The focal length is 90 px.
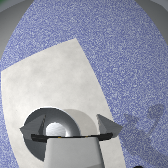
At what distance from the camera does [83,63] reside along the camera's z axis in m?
0.354

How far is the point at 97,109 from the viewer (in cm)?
30.6

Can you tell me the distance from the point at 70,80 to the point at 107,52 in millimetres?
196

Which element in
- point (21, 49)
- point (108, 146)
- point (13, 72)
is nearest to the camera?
point (108, 146)

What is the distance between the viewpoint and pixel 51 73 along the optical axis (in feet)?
1.120

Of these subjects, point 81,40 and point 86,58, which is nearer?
point 86,58

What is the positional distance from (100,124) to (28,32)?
58.1cm

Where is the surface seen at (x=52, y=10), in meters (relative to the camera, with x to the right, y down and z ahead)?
(-0.195, -0.520, 0.484)

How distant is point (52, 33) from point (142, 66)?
1.512 ft

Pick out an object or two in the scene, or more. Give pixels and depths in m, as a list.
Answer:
- bowl [51,127]: 0.281 m

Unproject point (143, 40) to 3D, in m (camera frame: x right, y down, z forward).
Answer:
(0.334, -0.222, 0.400)

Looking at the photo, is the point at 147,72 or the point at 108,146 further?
the point at 147,72

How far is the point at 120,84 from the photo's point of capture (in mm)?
333

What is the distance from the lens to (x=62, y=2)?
0.523 metres

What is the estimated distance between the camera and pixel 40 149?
0.229 meters

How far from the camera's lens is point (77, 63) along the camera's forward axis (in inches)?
13.96

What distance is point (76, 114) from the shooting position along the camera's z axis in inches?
11.83

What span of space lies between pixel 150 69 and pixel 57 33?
0.481 m
